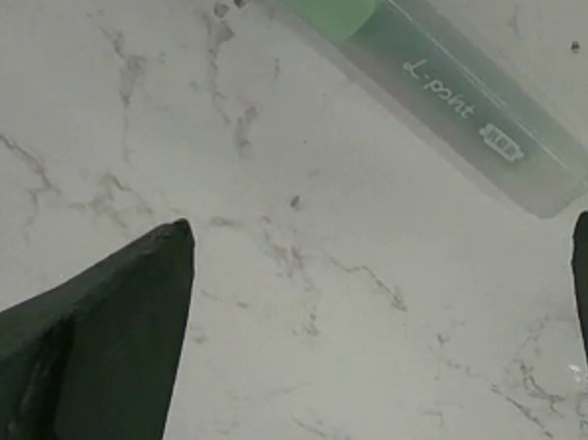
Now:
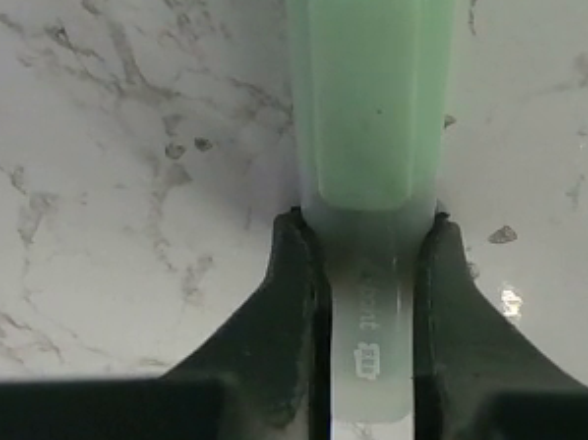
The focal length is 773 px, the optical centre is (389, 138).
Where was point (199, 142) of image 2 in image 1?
[236, 0]
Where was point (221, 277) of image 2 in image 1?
[263, 127]
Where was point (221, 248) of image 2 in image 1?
[260, 98]
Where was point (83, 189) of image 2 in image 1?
[162, 50]
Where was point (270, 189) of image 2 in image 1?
[289, 39]
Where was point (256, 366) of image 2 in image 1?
on the gripper
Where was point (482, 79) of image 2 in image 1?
out of view
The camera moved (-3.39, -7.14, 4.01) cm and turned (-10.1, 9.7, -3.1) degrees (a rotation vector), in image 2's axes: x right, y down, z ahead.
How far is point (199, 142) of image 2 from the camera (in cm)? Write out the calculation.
In image 1: (236, 0)
Lens distortion: small
With the camera's turn undone = (236, 0) rotated by (10.1, -9.7, 3.1) degrees = (94, -171)
Disparity in y = -171 - 142 = -313 px
Pixels from centre = -171 - 138 = -309 px
Depth = (focal length * move down - pixels from centre * move ahead) / disparity = (773 * (-7.14) - (-309) * 4.01) / (-313) = (-5519.22 - (-1239.09)) / (-313) = -4280.13 / (-313) = 13.7 cm
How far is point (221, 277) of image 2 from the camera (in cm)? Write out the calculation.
In image 1: (263, 127)
Lens distortion: small
With the camera's turn undone = (263, 127) rotated by (10.1, -9.7, 3.1) degrees = (124, -26)
Disparity in y = -26 - 277 = -303 px
Pixels from centre = -26 - 138 = -164 px
Depth = (focal length * move down - pixels from centre * move ahead) / disparity = (773 * (-7.14) - (-164) * 4.01) / (-303) = (-5519.22 - (-657.64)) / (-303) = -4861.58 / (-303) = 16.0 cm
